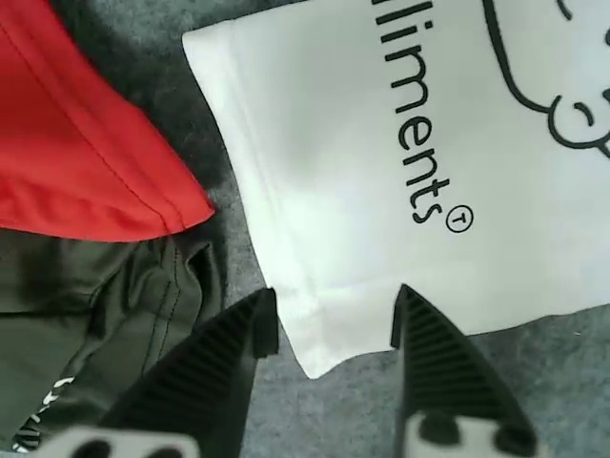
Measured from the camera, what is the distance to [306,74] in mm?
162

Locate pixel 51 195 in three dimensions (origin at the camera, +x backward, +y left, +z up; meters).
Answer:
(-0.147, 0.085, 0.012)

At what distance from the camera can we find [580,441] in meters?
0.248

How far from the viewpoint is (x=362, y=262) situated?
0.190m

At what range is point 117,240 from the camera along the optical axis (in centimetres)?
16.3

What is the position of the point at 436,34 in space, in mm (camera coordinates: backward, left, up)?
(-163, -50, 74)

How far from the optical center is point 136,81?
0.547 ft

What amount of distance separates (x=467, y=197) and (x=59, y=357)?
189 millimetres

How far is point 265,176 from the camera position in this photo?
0.570ft

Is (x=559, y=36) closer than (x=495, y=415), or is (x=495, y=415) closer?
(x=495, y=415)

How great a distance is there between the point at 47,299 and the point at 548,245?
216 mm

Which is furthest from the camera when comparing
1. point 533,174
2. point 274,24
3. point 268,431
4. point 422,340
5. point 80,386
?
point 268,431

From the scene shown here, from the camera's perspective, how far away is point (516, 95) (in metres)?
0.172

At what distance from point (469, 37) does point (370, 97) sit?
43 mm

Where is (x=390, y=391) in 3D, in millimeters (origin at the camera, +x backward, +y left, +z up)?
(-231, -47, -86)

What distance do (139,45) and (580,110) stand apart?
0.577 feet

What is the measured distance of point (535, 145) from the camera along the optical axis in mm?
180

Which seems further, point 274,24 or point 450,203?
point 450,203

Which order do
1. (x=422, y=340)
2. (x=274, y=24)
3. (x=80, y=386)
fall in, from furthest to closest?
(x=80, y=386), (x=274, y=24), (x=422, y=340)

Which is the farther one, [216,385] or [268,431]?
[268,431]

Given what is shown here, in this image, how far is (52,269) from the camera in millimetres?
172

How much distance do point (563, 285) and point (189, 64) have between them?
0.191 meters
